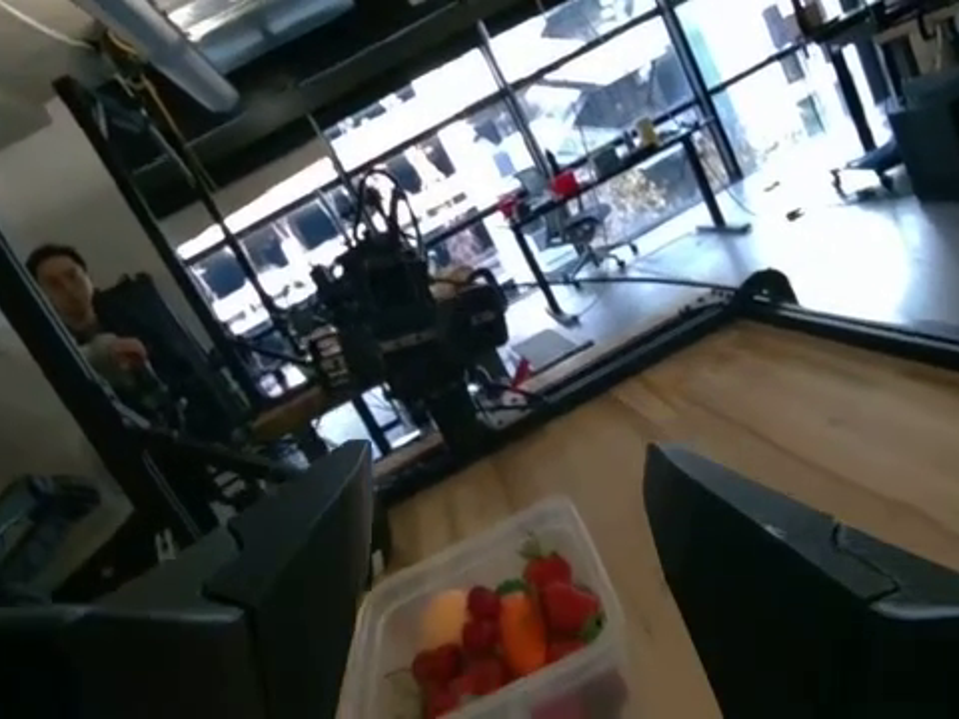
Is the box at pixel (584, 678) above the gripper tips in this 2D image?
No.

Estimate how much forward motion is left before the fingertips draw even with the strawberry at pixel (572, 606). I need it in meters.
0.220 meters more.

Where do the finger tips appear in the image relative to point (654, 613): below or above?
The finger tips appear above point (654, 613) in the image.

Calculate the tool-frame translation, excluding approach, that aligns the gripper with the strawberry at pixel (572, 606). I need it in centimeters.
It's 5.4 centimeters right and 22.5 centimeters down.

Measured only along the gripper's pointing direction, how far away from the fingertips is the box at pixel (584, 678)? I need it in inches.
Around 5.7 inches to go.

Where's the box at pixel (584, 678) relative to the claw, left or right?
right

